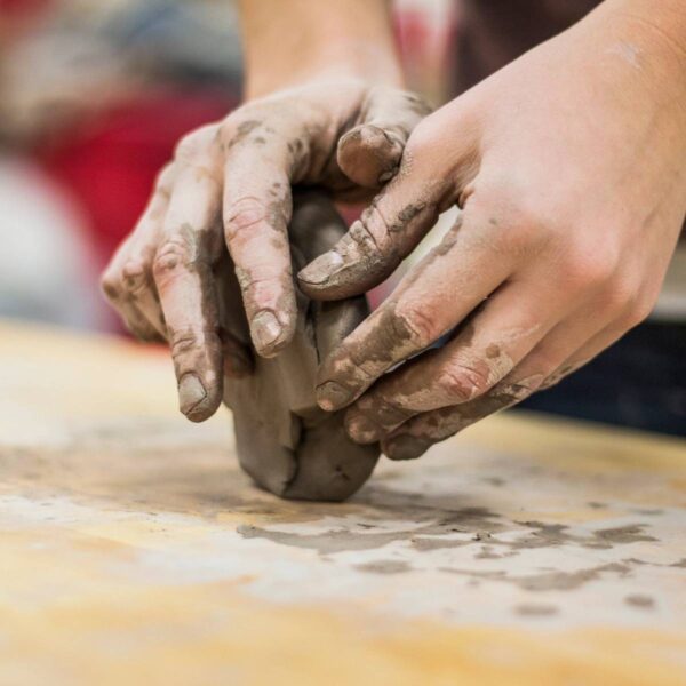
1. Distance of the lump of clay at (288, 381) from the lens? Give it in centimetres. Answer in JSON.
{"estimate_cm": 45.3}
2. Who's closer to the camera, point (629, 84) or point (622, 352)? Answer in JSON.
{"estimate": "point (629, 84)"}
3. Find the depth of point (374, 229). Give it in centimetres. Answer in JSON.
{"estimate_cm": 43.2}
